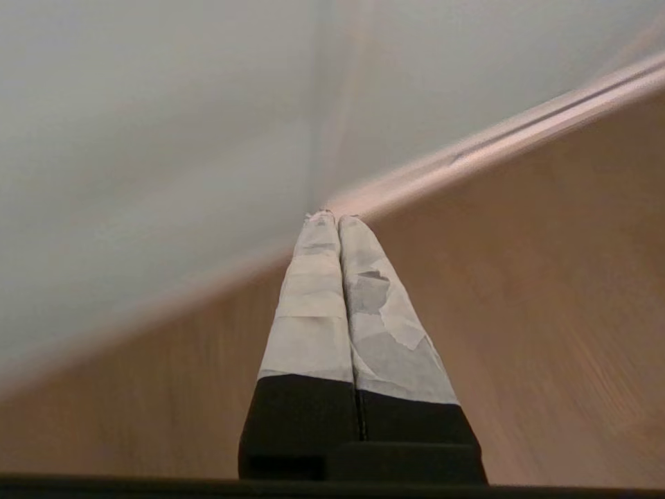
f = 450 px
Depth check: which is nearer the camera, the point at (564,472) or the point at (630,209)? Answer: The point at (564,472)
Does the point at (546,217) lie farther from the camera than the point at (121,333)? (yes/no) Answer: Yes
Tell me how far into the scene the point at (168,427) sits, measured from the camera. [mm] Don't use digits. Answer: Seven hundred seventy-one millimetres
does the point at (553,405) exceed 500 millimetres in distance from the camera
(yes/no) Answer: Yes
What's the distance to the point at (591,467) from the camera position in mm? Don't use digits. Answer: Eight hundred twenty millimetres
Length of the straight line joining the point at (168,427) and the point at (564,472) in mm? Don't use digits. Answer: Seven hundred six millimetres
